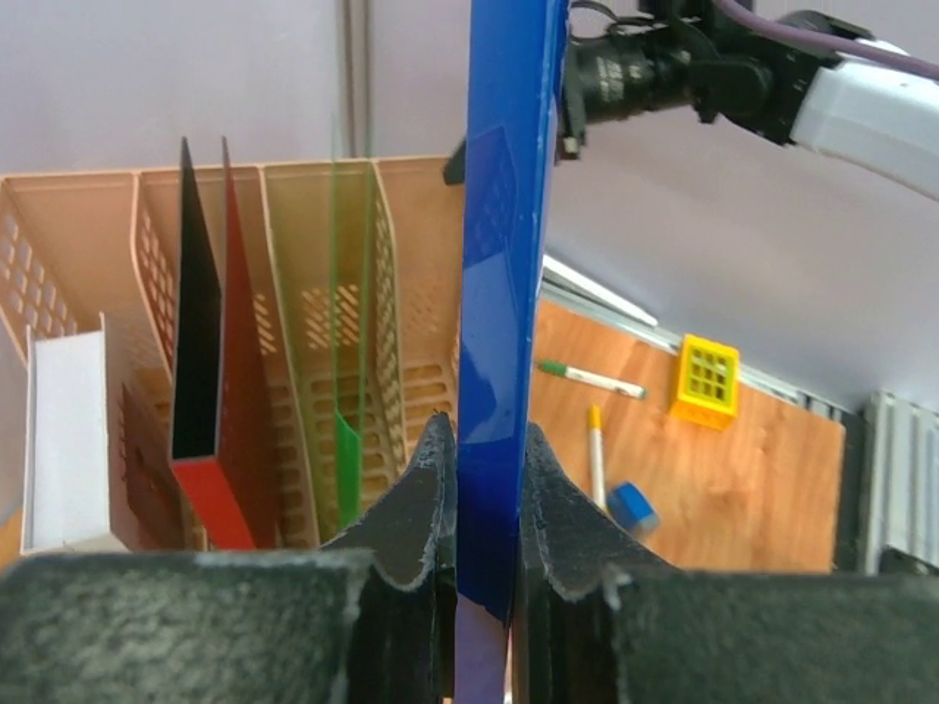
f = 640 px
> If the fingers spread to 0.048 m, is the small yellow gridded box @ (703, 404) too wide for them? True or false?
True.
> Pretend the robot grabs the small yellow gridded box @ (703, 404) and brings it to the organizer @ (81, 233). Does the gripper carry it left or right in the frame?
Left.
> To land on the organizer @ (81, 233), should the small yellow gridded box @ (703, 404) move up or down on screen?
Up.
